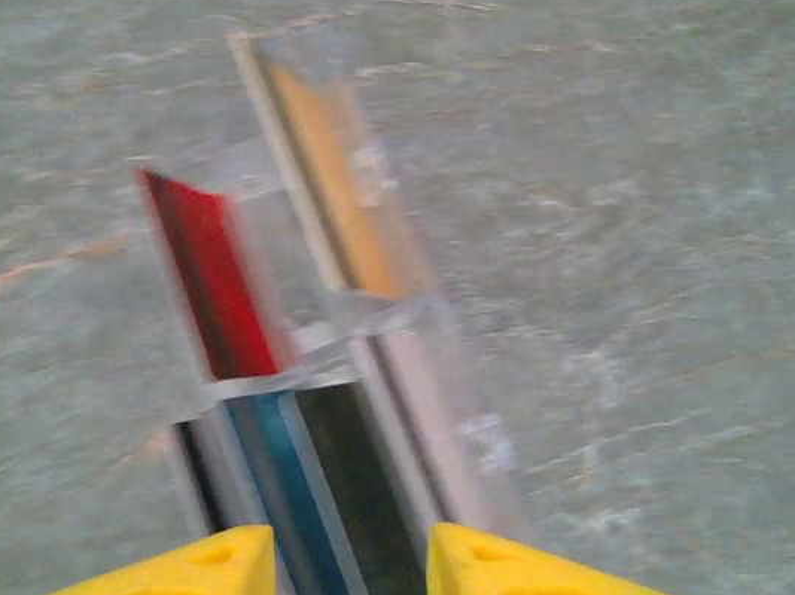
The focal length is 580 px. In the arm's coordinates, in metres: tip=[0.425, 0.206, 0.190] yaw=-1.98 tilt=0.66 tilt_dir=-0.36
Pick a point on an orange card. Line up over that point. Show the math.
Orange card: pixel (334, 180)
Where the gripper would land: (364, 487)
Gap right in the picture ≈ -0.013 m
Gap up in the picture ≈ 0.146 m
Picture right, in the arm's axes = (cos(yaw), sin(yaw)) = (cos(-1.98), sin(-1.98)) = (-0.398, -0.917)
Picture up, in the arm's axes = (-sin(yaw), cos(yaw)) = (0.917, -0.398)
Move = gap right · picture right + gap up · picture up = -0.013 · (-0.398, -0.917) + 0.146 · (0.917, -0.398) = (0.139, -0.046) m
Goal = tip + move = (0.425, 0.206) + (0.139, -0.046) = (0.564, 0.160) m
Distance to move = √(0.139² + (-0.046)²) = 0.146 m
Lined up before the move (within 0.02 m)? 0.146 ≥ 0.02, so no
